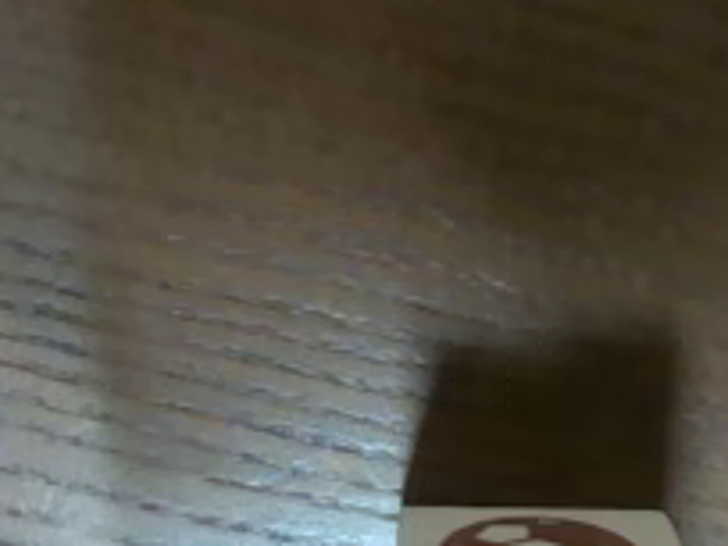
> Depth to pixel (237,394), please. No need to be exact.
About 5 in.
> Pixel (340,490) to pixel (676,190), how far? No need to be exact.
About 2 in.
> Camera distance of pixel (290,173)? No need to be exact.
About 5 in.
> From where this photo was taken, how far away is pixel (340,490)? No need to be exact.
About 5 in.
> Give me the direct distance from pixel (390,223) to pixel (237,394). No need to be exact.
About 1 in.
